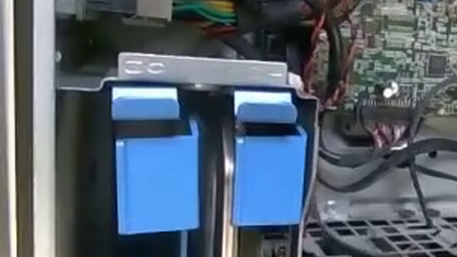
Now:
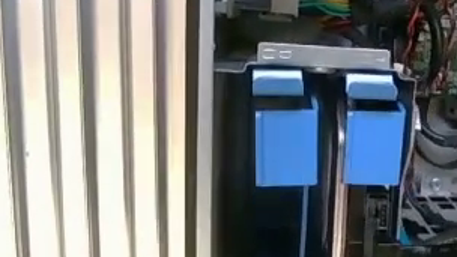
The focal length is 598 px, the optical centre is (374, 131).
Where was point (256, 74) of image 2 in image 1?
[117, 93]
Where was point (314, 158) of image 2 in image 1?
[195, 195]
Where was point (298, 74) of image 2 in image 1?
[172, 92]
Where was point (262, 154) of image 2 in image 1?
[126, 192]
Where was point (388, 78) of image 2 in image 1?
[286, 97]
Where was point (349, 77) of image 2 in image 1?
[238, 96]
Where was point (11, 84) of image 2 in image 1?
out of view
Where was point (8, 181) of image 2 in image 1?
out of view
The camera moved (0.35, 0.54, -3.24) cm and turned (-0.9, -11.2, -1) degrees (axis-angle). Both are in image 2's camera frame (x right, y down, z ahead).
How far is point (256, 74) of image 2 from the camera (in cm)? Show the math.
Same point in image 1: (117, 93)
Lens distortion: small
Without the rotation = (117, 93) rotated by (0.9, 11.2, 1) degrees = (247, 83)
Parallax in x = 247 − 256 = -9 px, too small to triangulate
Estimated depth ≈ 19.1 cm
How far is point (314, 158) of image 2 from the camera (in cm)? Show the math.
Same point in image 1: (195, 195)
Lens distortion: small
Without the rotation = (195, 195) rotated by (0.9, 11.2, 1) degrees = (316, 181)
Parallax in y = 181 − 158 = 23 px
Pixels from centre = 181 − 131 = 50 px
Depth = (focal length × move down − pixels from centre × move ahead) ÷ parallax = (598 × 0.54 − 50 × (-3.24)) ÷ 23 = (322.92 − (-162)) ÷ 23 = 484.92 ÷ 23 = 21.1 cm
